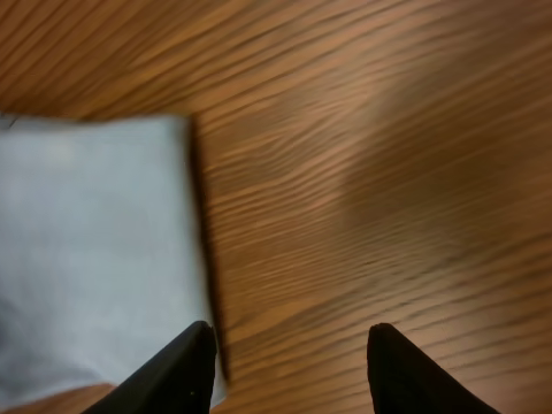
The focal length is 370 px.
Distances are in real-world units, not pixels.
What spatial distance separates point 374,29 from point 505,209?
4.17 inches

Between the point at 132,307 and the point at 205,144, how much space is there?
0.396 feet

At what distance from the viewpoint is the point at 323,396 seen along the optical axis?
0.235 meters

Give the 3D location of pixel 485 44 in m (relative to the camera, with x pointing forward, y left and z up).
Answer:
(0.159, -0.092, 0.071)

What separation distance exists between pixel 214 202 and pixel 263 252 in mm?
41

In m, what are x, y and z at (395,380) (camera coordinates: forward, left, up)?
(0.072, -0.023, -0.034)

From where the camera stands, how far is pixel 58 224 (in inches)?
9.46

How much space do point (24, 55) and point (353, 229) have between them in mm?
223

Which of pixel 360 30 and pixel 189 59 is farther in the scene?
pixel 189 59

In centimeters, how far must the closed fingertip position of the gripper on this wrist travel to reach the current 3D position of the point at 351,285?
12.1

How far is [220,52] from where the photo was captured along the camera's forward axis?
0.194 m

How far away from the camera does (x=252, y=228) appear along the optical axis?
218 mm

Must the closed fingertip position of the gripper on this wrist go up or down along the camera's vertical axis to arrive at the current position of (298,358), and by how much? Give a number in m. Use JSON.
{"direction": "down", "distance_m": 0.060}

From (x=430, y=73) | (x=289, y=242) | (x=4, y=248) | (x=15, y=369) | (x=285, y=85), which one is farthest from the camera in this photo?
(x=15, y=369)

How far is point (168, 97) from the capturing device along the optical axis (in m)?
0.210

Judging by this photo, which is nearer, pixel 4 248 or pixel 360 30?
pixel 360 30

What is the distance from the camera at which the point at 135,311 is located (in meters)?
0.249

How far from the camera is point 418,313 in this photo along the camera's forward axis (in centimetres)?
20.2

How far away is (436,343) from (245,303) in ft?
0.371

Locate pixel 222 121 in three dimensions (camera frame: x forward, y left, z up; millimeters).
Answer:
(205, 29, 47)

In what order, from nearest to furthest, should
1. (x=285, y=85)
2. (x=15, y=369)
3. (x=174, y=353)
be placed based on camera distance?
(x=174, y=353) → (x=285, y=85) → (x=15, y=369)

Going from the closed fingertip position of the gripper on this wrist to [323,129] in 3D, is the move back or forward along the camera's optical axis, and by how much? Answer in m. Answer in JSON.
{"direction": "forward", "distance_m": 0.095}

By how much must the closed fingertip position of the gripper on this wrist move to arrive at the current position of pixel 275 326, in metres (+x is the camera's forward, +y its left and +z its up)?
(0.136, 0.004, -0.039)

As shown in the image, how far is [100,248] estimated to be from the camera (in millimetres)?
240

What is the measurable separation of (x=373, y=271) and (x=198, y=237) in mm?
104

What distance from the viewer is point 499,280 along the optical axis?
0.603 feet
